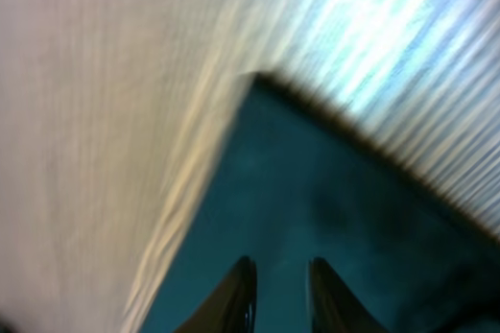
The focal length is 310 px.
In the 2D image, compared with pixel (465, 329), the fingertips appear higher.
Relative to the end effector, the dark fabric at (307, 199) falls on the right.
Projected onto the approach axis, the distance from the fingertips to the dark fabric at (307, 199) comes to 0.053 m.
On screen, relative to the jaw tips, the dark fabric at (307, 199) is higher.
